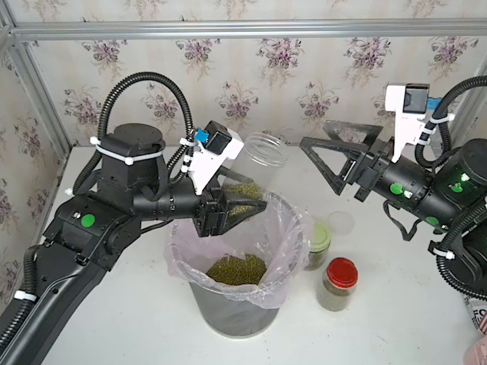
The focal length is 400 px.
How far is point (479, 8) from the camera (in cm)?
96.4
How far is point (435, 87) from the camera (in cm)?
113.9
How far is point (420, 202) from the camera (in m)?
0.484
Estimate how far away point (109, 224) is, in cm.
44.1
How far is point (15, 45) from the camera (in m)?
0.956
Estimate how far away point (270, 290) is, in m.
0.648
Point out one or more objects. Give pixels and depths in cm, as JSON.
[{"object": "red lid bean jar", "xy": [340, 276], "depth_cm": 82.3}, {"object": "green lid bean jar", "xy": [321, 241], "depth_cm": 89.5}, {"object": "green mung beans pile", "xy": [244, 268], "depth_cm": 92.5}]
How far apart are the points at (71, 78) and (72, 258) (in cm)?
80.1
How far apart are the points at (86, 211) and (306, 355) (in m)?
0.596
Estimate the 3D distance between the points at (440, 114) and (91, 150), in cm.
104.2
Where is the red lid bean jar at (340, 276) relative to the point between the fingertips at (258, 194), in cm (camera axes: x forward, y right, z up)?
22.2, 17.3, -17.3
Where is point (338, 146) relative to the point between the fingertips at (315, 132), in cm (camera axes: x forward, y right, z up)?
-6.5, 1.7, -2.5
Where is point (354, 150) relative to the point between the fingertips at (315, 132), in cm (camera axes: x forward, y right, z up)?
-7.8, 3.2, -3.2
